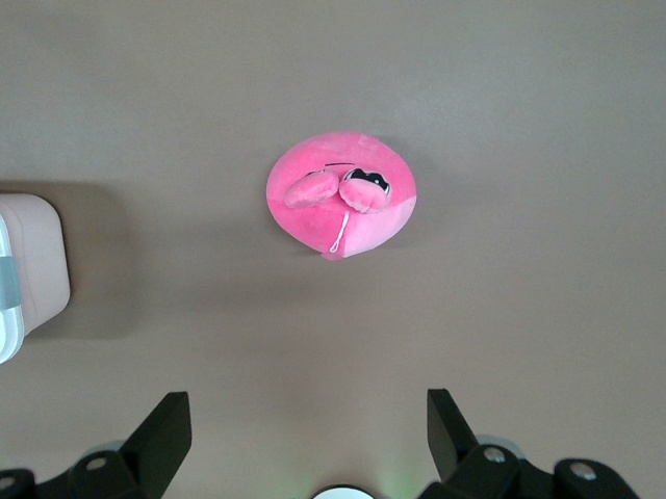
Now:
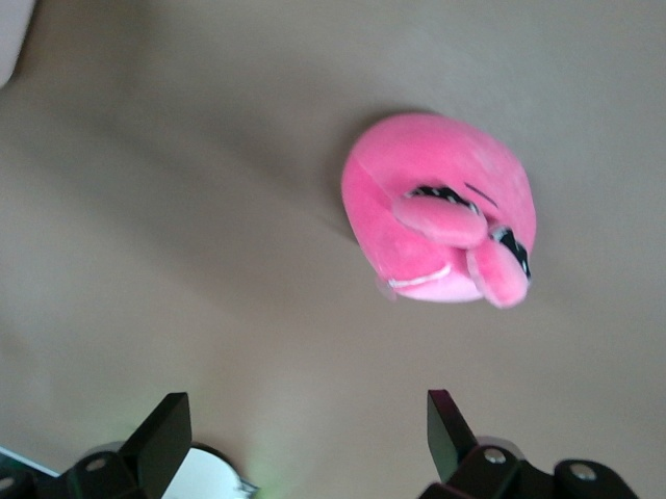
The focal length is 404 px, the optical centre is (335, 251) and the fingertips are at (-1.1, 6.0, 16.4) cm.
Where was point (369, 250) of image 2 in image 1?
[307, 241]
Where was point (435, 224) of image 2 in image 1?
[299, 190]
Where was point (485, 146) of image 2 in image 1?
[329, 139]
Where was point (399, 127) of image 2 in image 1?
[277, 164]
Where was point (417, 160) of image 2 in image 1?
[291, 171]
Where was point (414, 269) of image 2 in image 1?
[333, 230]
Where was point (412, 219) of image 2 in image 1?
[292, 198]
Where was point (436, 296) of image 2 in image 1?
[362, 238]
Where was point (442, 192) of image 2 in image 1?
[306, 175]
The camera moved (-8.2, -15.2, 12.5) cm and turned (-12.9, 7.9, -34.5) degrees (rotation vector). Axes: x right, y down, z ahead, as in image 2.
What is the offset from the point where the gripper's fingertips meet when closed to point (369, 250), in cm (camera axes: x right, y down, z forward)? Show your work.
Match in image 1: (307, 241)
Lens distortion: small
Without the rotation = (307, 241) rotated by (12.9, -7.9, 34.5) degrees = (290, 120)
Shift in y = 120 − 250 = -130 px
Pixels from centre = 120 − 251 = -131 px
Depth = (focal length × move down − pixels from centre × move ahead) / shift = (404 × (-15.2) − (-131) × 12.5) / (-130) = (-6140.8 − (-1637.5)) / (-130) = -4503.3 / (-130) = 34.6 cm
Right of the camera = (x − centre x) × depth / focal length = (369 − 335) × 34.6 / 404 = 2.9 cm
Down from the camera = (y − centre y) × depth / focal length = (250 − 251) × 34.6 / 404 = -0.1 cm
From the fingertips = (right, down, depth) − fingertips = (2.9, -0.1, 34.6) − (-1.1, 6.0, 16.4) = (4.0, -6.1, 18.2) cm
If I closed now, would that point be between the fingertips? no
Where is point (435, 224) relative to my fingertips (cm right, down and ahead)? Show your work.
Match in image 1: (299, 190)
Lens distortion: small
Without the rotation = (299, 190) rotated by (12.9, -7.9, 34.5) degrees = (314, 68)
Shift in y = 68 − 224 = -156 px
Pixels from centre = 68 − 251 = -183 px
Depth = (focal length × move down − pixels from centre × move ahead) / shift = (404 × (-15.2) − (-183) × 12.5) / (-156) = (-6140.8 − (-2287.5)) / (-156) = -3853.3 / (-156) = 24.7 cm
Right of the camera = (x − centre x) × depth / focal length = (435 − 335) × 24.7 / 404 = 6.1 cm
Down from the camera = (y − centre y) × depth / focal length = (224 − 251) × 24.7 / 404 = -1.7 cm
From the fingertips = (right, down, depth) − fingertips = (6.1, -1.7, 24.7) − (-1.1, 6.0, 16.4) = (7.2, -7.7, 8.3) cm
If I closed now, would that point be between the fingertips? no
